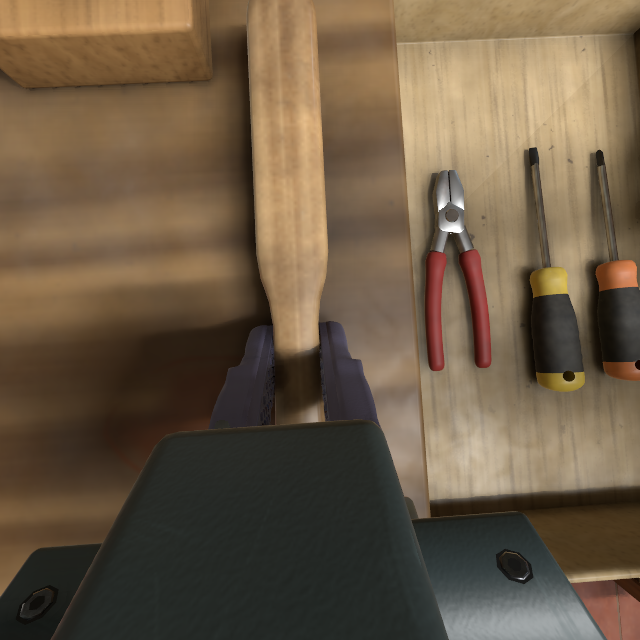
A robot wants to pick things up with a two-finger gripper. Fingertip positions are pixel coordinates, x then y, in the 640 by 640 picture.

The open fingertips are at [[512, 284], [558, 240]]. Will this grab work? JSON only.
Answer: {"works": true}

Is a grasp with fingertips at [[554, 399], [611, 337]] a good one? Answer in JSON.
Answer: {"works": false, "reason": "slips"}

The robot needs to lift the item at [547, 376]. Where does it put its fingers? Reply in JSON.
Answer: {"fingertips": [[503, 277], [582, 301]]}

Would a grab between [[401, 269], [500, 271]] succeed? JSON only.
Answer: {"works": true}

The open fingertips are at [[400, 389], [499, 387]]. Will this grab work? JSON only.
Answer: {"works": false, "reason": "misses"}

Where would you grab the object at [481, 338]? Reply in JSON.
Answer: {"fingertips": [[411, 272], [489, 269]]}

